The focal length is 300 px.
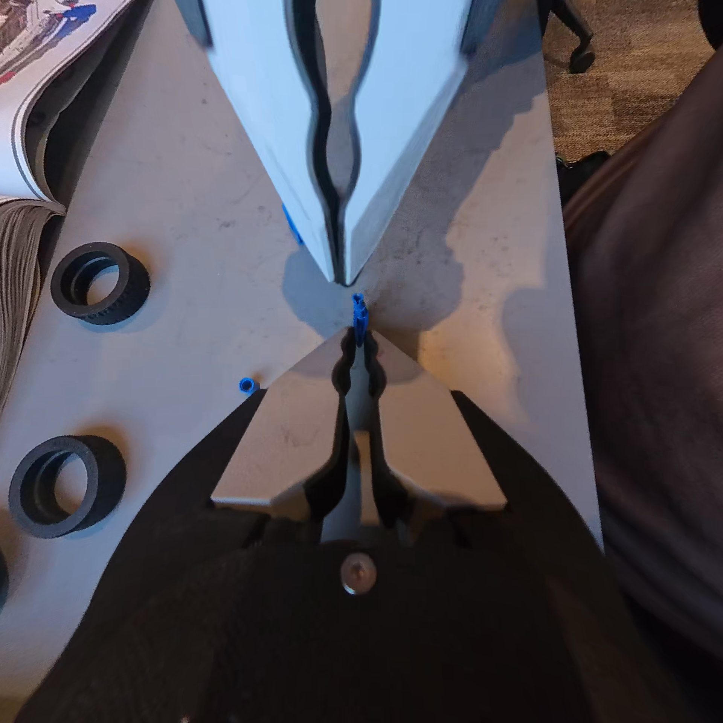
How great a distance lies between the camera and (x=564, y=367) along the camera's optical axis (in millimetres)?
145

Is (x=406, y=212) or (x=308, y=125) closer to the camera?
(x=308, y=125)

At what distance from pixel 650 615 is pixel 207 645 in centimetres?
24.7

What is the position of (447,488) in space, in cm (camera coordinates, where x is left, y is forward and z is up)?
(-1.9, 6.7, -2.8)

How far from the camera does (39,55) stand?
19.1cm

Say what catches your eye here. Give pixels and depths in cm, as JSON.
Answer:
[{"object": "small blue pin", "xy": [359, 313], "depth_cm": 13.7}, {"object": "tabletop", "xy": [176, 273], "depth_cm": 16.9}]

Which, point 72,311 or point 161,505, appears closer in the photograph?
point 161,505

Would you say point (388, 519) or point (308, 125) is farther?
point (388, 519)

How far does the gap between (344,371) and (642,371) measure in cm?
12.1

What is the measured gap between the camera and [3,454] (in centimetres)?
15.2

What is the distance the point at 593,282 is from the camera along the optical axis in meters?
0.147

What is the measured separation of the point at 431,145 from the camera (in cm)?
17.7

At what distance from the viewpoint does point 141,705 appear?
0.124 feet

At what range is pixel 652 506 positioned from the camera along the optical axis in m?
0.126

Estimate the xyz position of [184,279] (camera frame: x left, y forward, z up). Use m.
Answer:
(0.098, 0.168, 0.045)

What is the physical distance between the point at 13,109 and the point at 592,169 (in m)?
0.367

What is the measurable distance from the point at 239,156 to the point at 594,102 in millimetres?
1345

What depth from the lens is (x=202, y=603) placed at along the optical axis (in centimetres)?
4.6
